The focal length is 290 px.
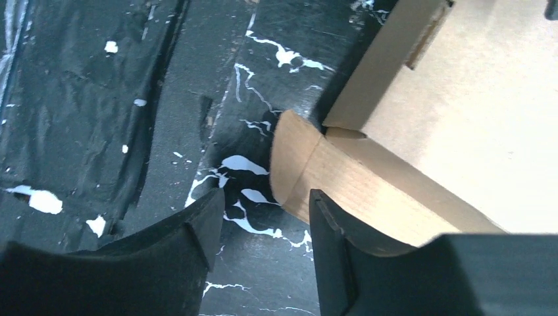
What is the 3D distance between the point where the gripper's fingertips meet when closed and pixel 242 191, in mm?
19

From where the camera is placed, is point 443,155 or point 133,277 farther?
point 443,155

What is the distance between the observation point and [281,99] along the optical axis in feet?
0.516

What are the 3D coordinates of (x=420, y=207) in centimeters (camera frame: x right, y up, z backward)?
(8.7, -2.8, -17.5)

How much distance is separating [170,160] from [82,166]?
4.6 cm

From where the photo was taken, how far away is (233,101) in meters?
0.155

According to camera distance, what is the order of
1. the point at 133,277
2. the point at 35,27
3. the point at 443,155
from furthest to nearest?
the point at 35,27
the point at 443,155
the point at 133,277

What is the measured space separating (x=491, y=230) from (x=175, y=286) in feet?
0.485

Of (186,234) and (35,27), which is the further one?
(35,27)

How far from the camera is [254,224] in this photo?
0.168m

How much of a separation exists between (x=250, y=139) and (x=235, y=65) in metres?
0.040

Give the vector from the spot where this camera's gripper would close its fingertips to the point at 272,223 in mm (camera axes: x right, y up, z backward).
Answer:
(3, -19, -19)

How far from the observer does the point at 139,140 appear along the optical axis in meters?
0.157

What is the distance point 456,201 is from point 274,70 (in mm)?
110

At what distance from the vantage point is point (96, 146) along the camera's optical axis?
0.153 m

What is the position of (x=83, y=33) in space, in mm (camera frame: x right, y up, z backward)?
(-99, 64, -142)

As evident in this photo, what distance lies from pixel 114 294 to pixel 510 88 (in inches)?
5.94

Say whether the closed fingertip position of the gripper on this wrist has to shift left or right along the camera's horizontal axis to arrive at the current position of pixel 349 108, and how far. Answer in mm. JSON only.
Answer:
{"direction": "right", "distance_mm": 41}

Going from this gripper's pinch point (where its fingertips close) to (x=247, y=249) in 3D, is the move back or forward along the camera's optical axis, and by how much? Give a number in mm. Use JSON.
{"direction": "forward", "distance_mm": 21}

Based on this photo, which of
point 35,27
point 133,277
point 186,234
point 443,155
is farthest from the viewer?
point 35,27

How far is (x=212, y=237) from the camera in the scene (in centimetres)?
12.0

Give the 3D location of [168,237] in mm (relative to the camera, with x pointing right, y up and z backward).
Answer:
(-31, -22, -81)

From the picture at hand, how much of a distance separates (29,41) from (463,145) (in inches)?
8.15

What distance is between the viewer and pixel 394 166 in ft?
0.426

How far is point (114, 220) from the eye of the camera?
0.162 metres

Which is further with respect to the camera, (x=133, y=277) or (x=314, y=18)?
(x=314, y=18)

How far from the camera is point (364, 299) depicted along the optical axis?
59 millimetres
